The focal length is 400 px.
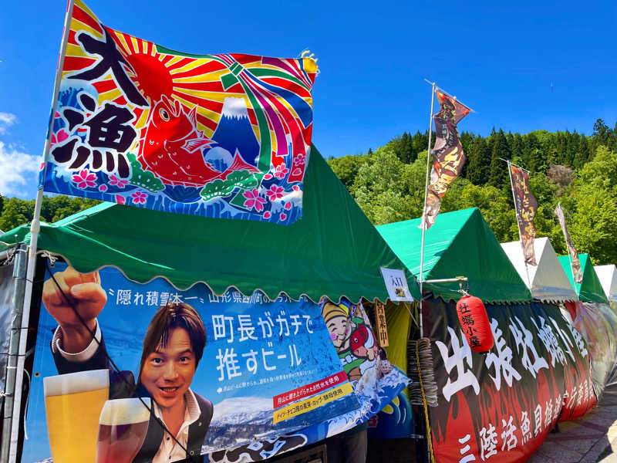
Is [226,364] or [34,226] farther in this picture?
[226,364]

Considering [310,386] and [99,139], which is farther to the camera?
[310,386]

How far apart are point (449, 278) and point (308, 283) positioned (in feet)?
9.67

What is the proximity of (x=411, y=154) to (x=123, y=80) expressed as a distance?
64.3 meters

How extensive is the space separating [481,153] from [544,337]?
52.6m

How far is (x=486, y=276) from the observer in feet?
22.8

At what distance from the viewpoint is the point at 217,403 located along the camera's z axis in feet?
9.42

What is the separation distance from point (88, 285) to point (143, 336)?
0.48 metres

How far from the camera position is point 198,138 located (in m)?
3.04

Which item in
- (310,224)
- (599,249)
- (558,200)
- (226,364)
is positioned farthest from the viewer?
(558,200)

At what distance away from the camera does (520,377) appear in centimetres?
670

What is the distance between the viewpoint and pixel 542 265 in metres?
9.13

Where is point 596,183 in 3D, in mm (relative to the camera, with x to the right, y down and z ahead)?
(23831, -3988, 33500)

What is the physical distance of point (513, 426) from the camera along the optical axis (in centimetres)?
613

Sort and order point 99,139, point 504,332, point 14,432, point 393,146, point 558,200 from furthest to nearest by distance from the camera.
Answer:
point 393,146 → point 558,200 → point 504,332 → point 99,139 → point 14,432

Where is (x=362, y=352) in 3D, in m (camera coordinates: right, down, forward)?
(0.57, 1.27, 4.25)

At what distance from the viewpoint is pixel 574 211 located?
115 feet

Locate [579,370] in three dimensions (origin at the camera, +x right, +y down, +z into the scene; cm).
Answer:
(616, 316, 920)

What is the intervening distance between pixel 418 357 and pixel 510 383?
90.7 inches

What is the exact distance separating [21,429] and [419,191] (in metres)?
34.1

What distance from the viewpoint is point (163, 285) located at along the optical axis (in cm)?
283

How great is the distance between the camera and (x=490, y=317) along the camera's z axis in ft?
21.6

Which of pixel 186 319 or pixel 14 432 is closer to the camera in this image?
pixel 14 432
